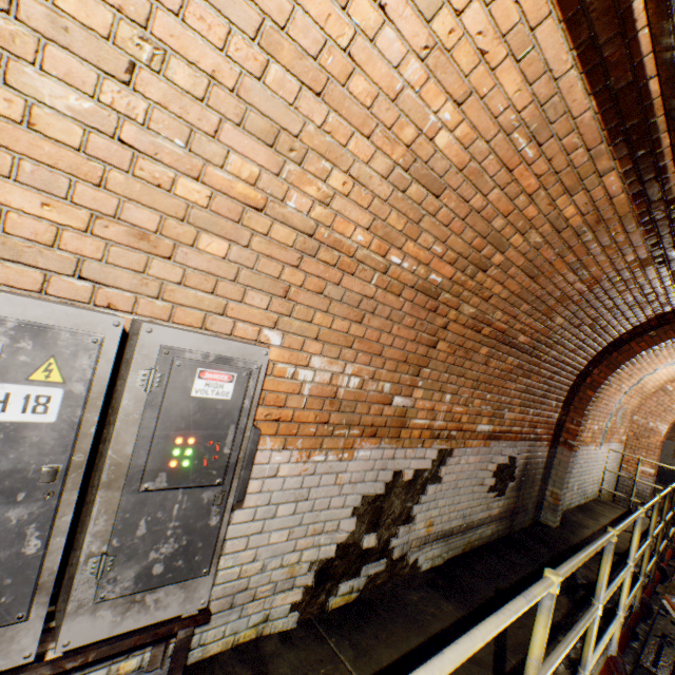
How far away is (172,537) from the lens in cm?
150

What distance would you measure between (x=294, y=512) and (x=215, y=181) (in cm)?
208

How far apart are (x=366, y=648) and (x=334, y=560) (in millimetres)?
565

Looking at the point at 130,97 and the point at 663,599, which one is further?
the point at 663,599

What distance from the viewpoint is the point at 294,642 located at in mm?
2293

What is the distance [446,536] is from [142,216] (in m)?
4.11

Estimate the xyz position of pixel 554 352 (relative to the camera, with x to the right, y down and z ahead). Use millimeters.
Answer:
(2820, 199, 4391)

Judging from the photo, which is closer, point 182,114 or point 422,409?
point 182,114

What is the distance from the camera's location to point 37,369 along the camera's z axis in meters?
1.14

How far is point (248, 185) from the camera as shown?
1.56 meters

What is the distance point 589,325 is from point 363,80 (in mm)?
4297

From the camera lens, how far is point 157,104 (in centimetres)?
127

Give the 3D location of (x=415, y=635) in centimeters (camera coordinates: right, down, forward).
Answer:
(60, 230, 261)

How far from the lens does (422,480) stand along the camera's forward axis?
3268 mm

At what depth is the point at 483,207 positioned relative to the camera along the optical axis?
224 cm

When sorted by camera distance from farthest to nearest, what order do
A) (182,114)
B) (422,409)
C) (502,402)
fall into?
(502,402) > (422,409) > (182,114)

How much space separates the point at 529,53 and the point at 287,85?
1.13 m

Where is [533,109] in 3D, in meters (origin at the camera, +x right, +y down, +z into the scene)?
(1.03, -1.20, 1.77)

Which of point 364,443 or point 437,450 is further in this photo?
point 437,450

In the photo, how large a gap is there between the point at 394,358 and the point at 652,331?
4993 mm

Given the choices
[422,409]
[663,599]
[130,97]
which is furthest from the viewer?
[663,599]

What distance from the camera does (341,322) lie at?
2.24 meters

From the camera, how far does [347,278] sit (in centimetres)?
212
